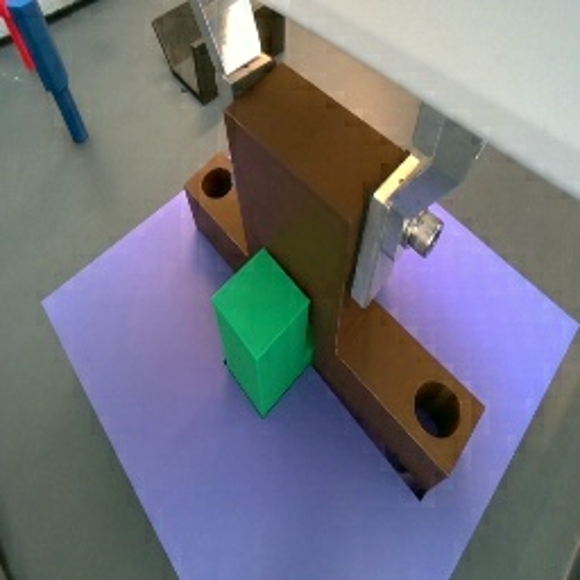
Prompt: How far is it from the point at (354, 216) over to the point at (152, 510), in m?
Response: 0.138 metres

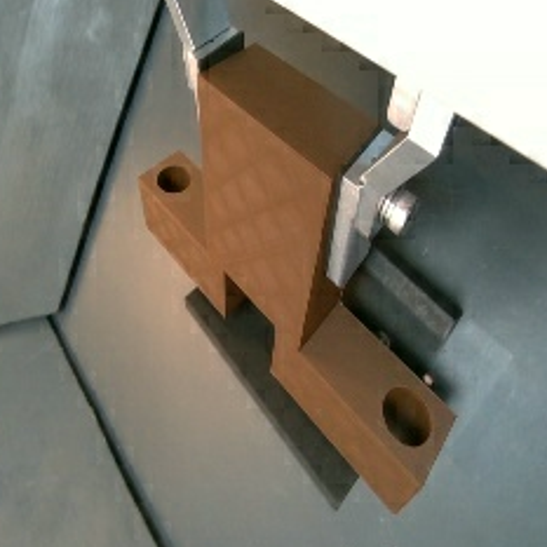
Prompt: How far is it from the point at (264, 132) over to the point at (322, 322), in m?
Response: 0.075 metres

